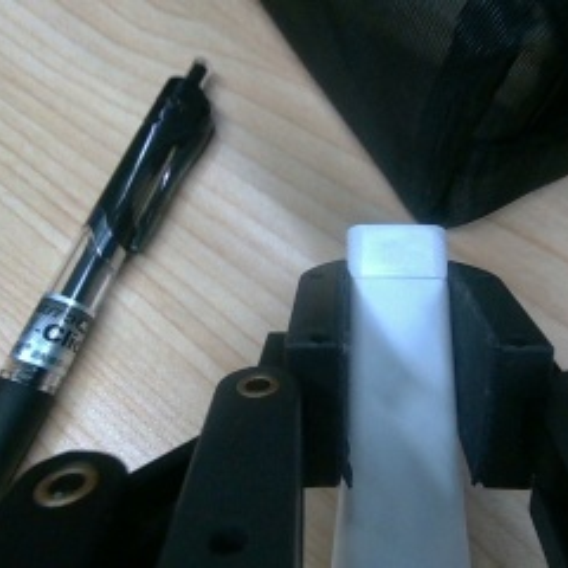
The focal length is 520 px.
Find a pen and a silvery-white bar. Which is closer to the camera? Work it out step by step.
Pen: pixel (176, 128), depth ≈ 13.2 cm
Silvery-white bar: pixel (403, 528), depth ≈ 8.1 cm
Comparison: 8.1 < 13.2
Closer: silvery-white bar
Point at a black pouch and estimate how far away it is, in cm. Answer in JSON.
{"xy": [476, 88], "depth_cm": 8.9}
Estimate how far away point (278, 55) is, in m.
0.154
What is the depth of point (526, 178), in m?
0.119
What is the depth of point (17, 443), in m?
0.103
